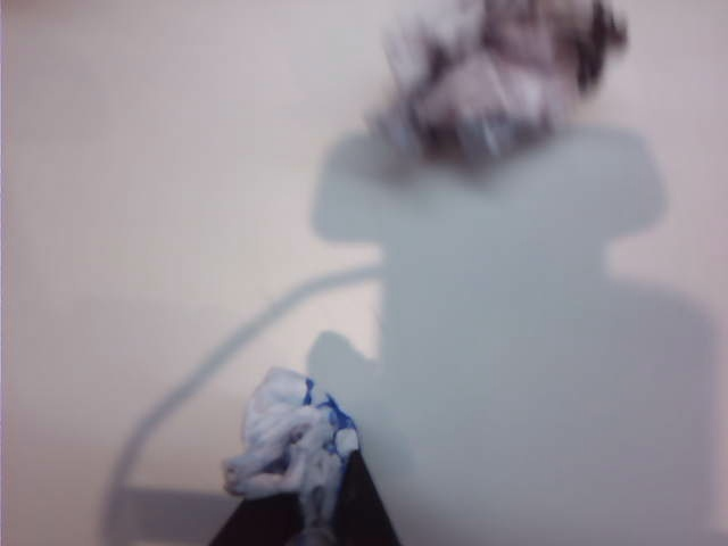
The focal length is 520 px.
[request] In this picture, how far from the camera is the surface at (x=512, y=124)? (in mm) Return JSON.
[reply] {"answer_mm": 115}
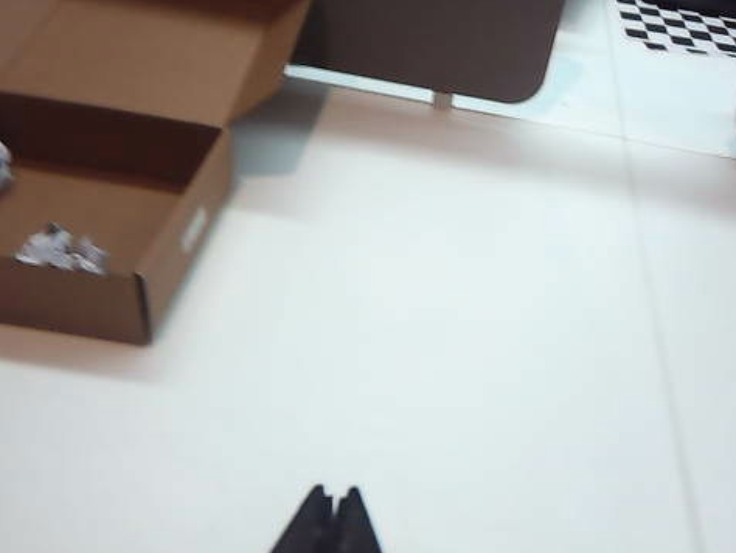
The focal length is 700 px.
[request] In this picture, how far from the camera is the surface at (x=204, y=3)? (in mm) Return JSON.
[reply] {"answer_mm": 698}
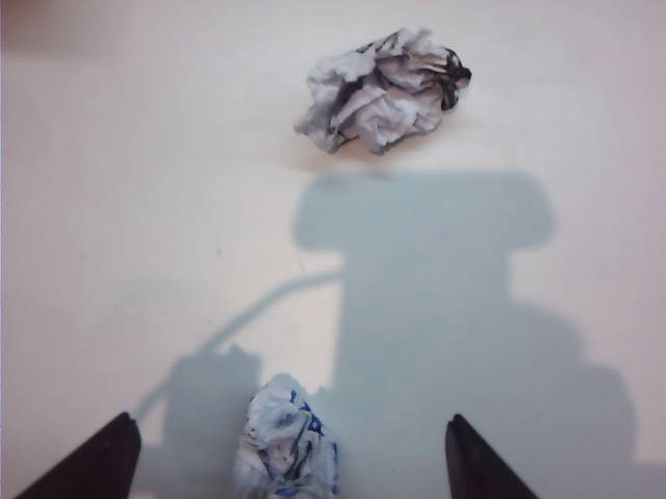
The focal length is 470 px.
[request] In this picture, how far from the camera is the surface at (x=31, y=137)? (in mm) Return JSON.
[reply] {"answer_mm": 174}
